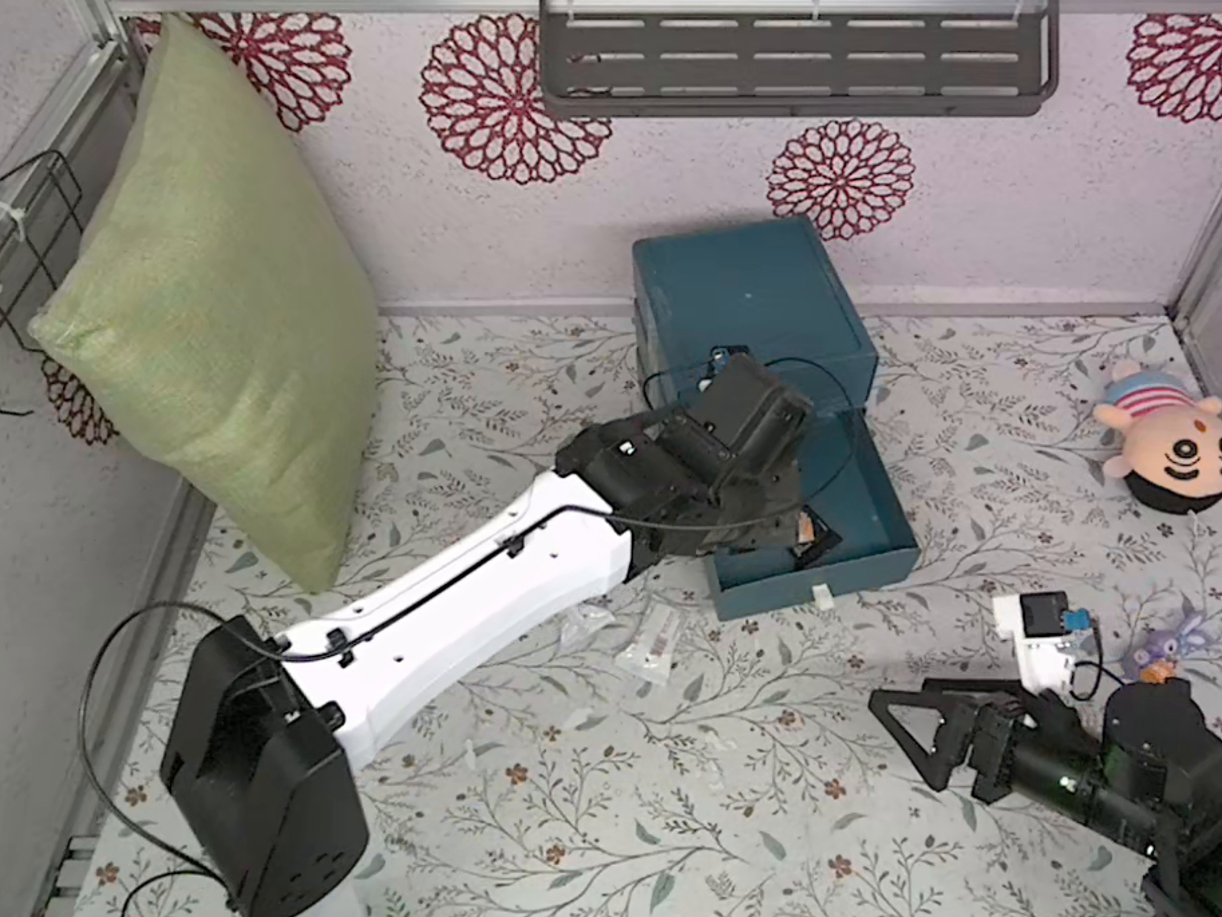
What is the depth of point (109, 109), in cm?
93.7
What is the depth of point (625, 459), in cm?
56.5
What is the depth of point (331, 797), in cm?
44.6
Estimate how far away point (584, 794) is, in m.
0.871
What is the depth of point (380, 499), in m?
1.065
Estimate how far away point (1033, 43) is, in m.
0.950
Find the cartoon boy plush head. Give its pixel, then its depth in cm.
(1182, 454), 99.7 cm
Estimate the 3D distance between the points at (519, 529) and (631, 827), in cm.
44.5
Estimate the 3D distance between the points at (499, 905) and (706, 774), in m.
0.202
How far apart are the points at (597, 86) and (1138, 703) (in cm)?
77.6
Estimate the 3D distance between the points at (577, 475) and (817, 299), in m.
0.459
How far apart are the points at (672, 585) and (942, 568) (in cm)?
27.6
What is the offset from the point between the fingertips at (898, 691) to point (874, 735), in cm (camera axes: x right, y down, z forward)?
0.9, 7.8, 13.4
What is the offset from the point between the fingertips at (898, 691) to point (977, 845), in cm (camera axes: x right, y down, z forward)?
8.3, 15.0, 7.0
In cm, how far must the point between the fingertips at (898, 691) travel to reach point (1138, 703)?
19.6
